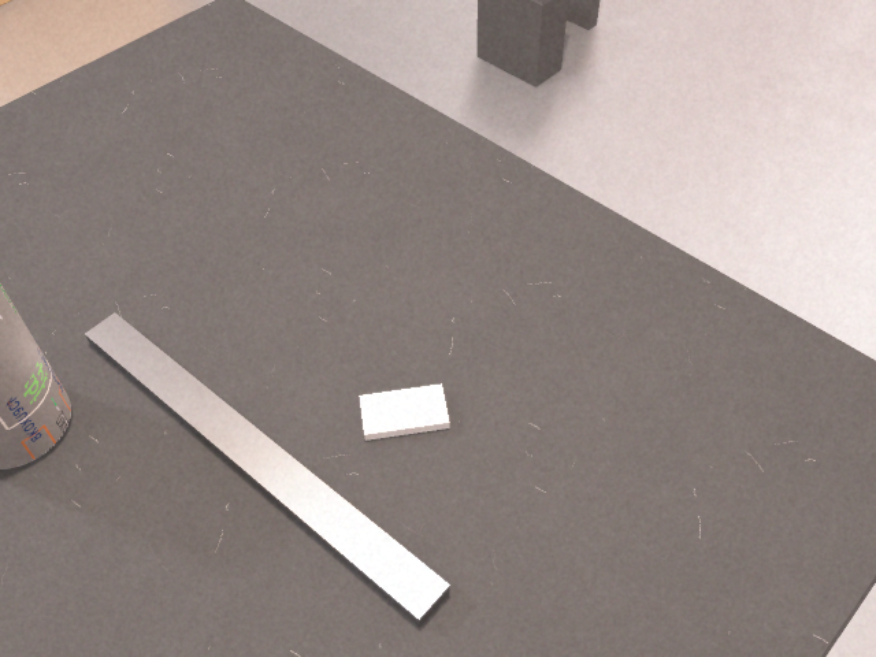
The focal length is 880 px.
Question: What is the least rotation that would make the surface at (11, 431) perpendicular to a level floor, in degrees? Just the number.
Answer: 0

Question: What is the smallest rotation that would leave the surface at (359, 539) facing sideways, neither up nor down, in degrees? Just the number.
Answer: 90

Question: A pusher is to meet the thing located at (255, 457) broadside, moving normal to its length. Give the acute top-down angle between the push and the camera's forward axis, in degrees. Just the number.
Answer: 41

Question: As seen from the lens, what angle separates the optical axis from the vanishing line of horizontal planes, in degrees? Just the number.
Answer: 51

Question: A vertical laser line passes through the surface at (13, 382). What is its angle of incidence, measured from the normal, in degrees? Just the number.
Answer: 90

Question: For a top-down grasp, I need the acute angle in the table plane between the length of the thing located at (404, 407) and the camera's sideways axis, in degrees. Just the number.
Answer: 9

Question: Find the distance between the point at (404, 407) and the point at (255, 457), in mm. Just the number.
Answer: 92

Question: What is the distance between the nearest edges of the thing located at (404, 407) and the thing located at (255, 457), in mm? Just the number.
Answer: 39

